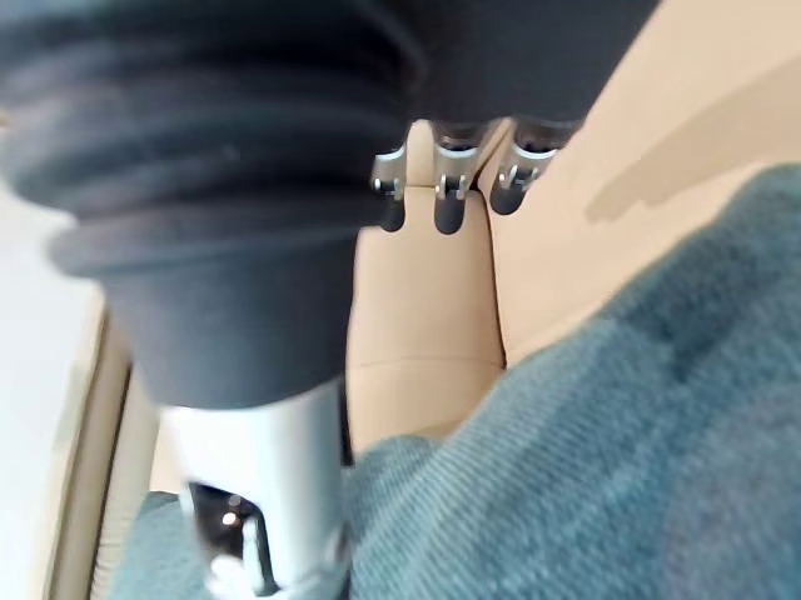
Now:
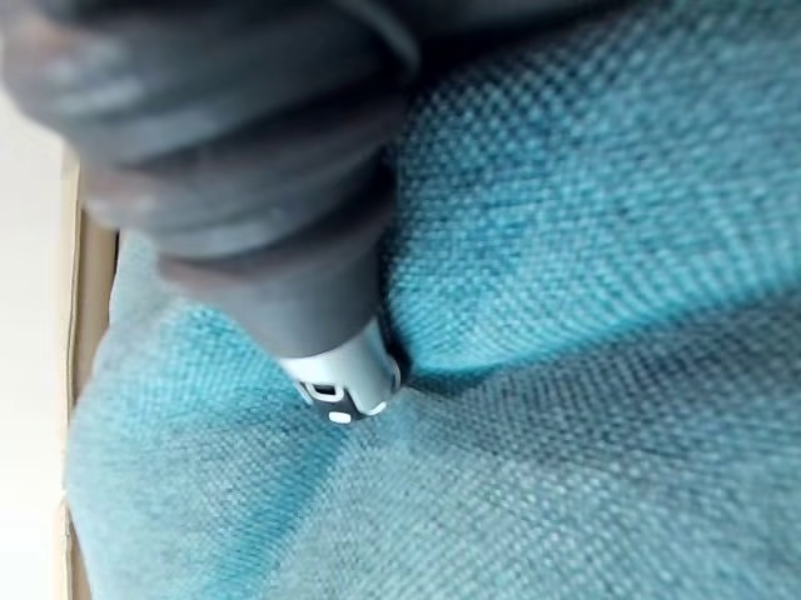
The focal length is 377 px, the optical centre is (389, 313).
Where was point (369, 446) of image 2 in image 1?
out of view
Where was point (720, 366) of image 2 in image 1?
out of view
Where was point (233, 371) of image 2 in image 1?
out of view
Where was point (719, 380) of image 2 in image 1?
out of view
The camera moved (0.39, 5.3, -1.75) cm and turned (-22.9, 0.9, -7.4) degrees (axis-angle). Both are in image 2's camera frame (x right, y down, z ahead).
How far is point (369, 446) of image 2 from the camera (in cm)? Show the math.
In image 1: out of view, so can't triangulate
Depth ≈ 8.8 cm
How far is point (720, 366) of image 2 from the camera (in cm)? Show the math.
In image 1: out of view, so can't triangulate
Depth ≈ 4.5 cm
